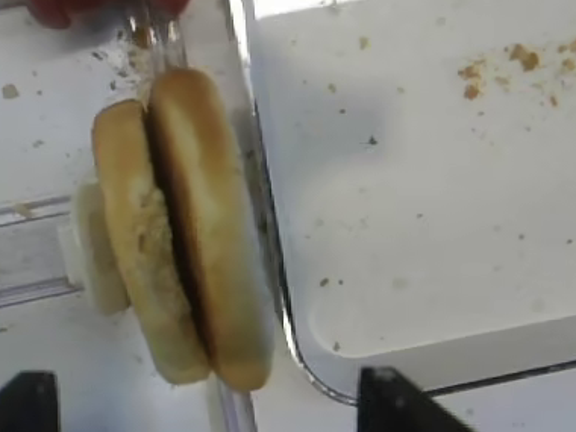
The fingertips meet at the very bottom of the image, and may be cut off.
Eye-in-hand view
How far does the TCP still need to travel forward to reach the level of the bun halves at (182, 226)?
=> It's 7.1 centimeters.
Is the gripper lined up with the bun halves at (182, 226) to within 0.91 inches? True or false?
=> True
